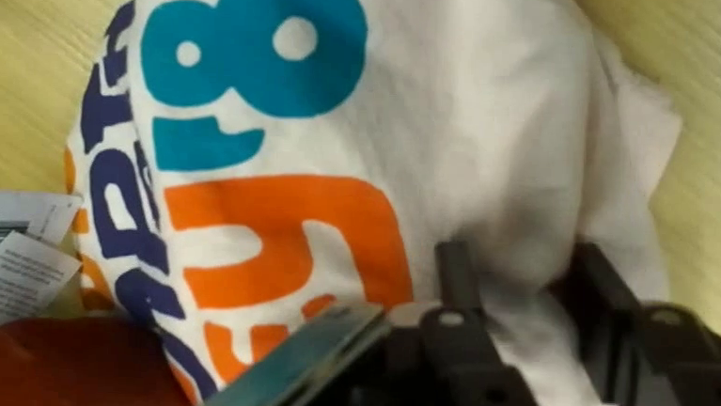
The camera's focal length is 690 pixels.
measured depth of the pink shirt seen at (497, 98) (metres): 0.152
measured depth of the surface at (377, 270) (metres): 0.156
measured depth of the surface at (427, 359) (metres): 0.112
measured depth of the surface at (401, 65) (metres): 0.155
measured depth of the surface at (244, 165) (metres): 0.158
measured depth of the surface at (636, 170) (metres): 0.180
